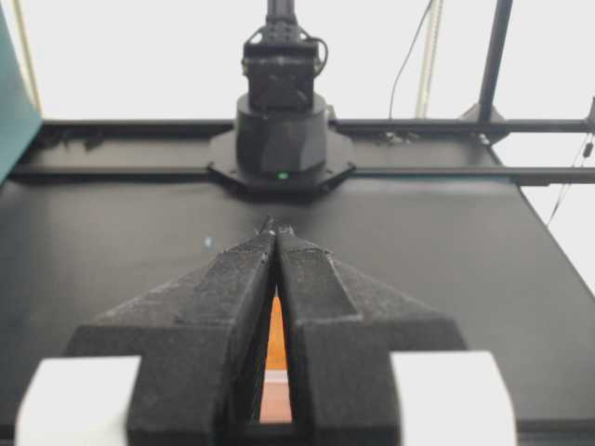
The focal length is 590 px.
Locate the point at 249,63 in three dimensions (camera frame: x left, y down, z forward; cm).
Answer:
(4.1, -17.2, 65.2)

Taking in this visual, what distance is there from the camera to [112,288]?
1.946ft

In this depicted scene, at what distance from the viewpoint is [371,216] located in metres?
0.70

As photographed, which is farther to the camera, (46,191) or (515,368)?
(46,191)

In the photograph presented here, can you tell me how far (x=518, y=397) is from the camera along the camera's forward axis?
472 mm

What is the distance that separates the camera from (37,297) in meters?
0.58

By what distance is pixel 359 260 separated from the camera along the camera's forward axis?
0.62m

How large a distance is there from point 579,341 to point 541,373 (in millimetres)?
62

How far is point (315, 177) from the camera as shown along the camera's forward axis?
724mm

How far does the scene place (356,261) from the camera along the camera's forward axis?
62.1cm

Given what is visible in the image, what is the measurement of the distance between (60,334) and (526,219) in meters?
0.53

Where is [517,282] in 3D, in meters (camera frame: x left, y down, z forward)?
(-0.232, 0.064, 0.595)

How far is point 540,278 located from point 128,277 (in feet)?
1.38

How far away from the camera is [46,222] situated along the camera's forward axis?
2.287 ft

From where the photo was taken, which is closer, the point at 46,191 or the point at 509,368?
the point at 509,368

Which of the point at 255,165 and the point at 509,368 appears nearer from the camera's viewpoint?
the point at 509,368

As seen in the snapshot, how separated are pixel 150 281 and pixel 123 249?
6.9 cm

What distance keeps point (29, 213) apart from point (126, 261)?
0.17 metres

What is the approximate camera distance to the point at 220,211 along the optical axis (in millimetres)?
712

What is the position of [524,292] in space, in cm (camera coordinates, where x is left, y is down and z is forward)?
(-23.5, 7.2, 58.2)

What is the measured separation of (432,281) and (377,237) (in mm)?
90
